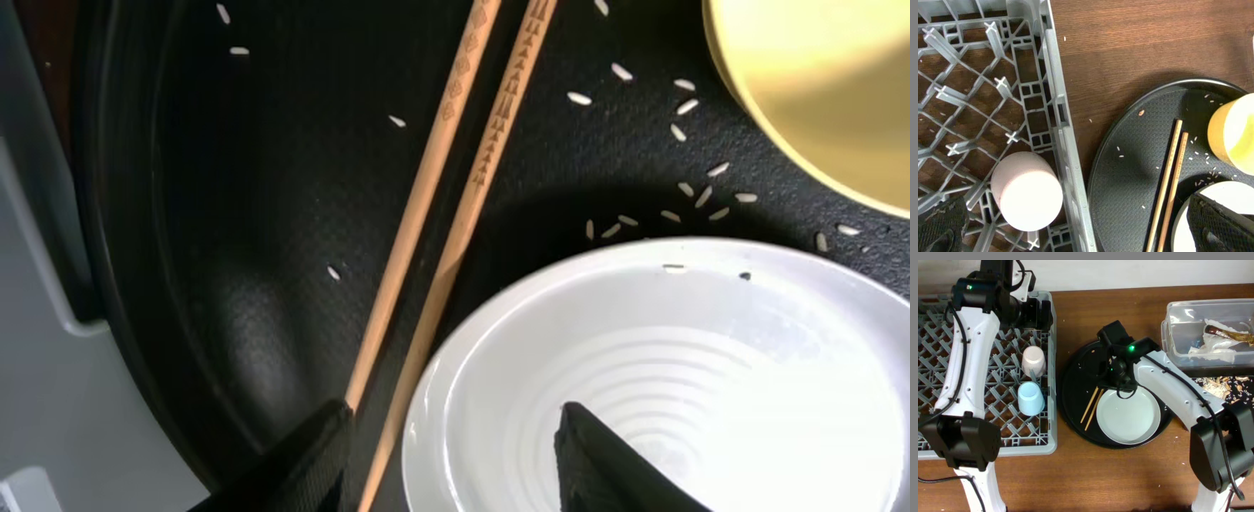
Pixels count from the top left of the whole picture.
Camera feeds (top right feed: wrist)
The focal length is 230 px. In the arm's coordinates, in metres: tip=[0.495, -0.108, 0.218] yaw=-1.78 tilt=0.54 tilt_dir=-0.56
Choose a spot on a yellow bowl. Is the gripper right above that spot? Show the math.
Yellow bowl: pixel (1248, 133)
Where the gripper would land: (1049, 163)
Gap right in the image ≈ 0.322 m
Gap up in the image ≈ 0.038 m
Image right, in the arm's axes = (cos(yaw), sin(yaw)) = (cos(-1.78), sin(-1.78)) = (-0.208, -0.978)
Image up, in the arm's axes = (-sin(yaw), cos(yaw)) = (0.978, -0.208)
Move = gap right × image right + gap up × image up = 0.322 × (-0.208, -0.978) + 0.038 × (0.978, -0.208) = (-0.030, -0.323) m
Goal = tip + move = (0.495, -0.108) + (-0.030, -0.323) = (0.465, -0.431) m
Distance to move = √((-0.030)² + (-0.323)²) = 0.324 m
Lined up (within 0.02 m)? 0.324 ≥ 0.02, so no
